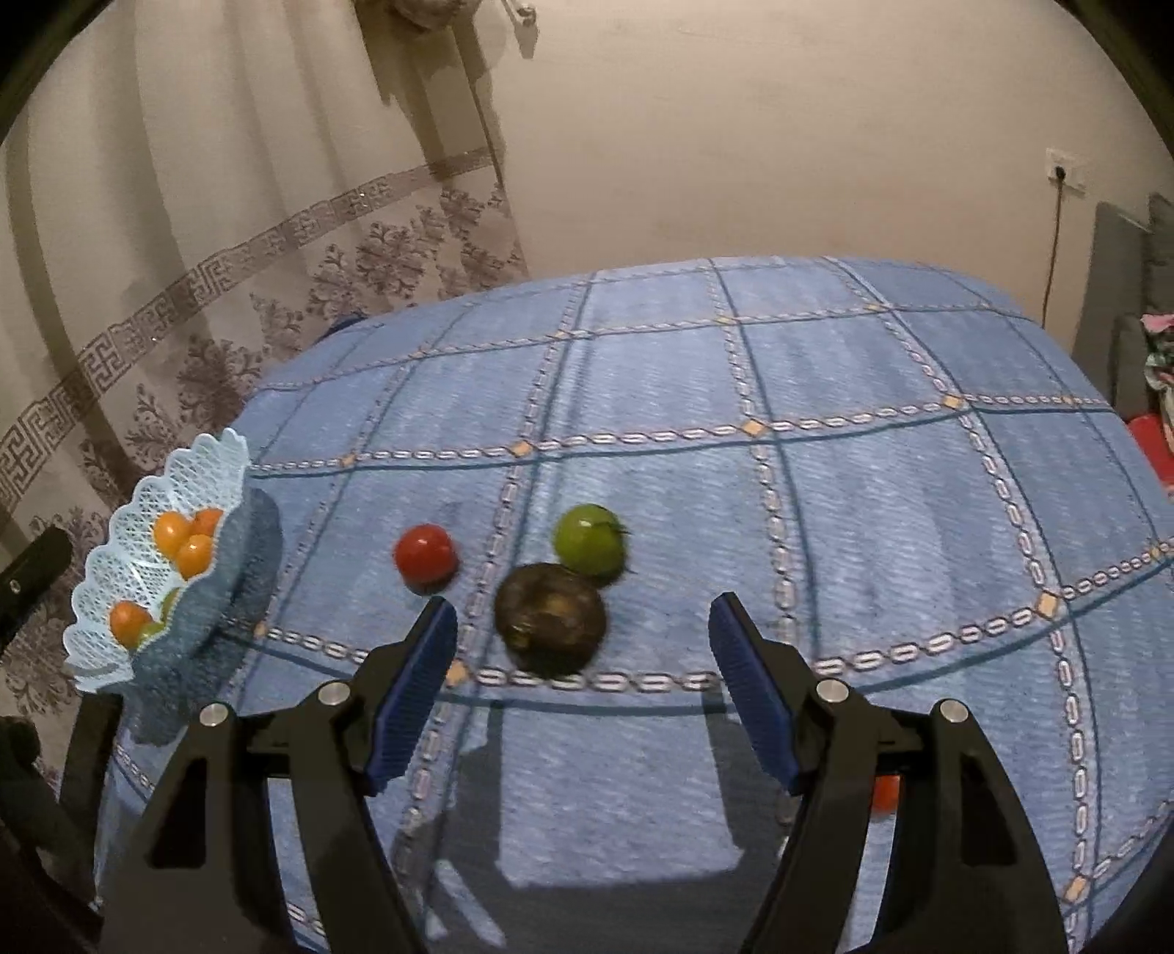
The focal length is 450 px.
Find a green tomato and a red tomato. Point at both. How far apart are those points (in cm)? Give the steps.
Green tomato: pixel (590, 539), depth ≈ 17.1 cm
Red tomato: pixel (423, 552), depth ≈ 18.6 cm
Offset in the image plane ≈ 7.3 cm
Depth offset = 18.6 - 17.1 = 1.5 cm
Straight-line distance = √(offset in the image plane² + depth offset²) = √(7.3² + 1.5²) = 7.5 cm
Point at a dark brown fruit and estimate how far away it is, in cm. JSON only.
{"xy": [547, 616], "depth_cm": 15.1}
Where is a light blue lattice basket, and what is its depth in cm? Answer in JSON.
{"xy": [212, 463], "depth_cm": 25.8}
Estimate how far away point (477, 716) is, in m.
0.149
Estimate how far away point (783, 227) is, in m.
0.837
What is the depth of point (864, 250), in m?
0.810
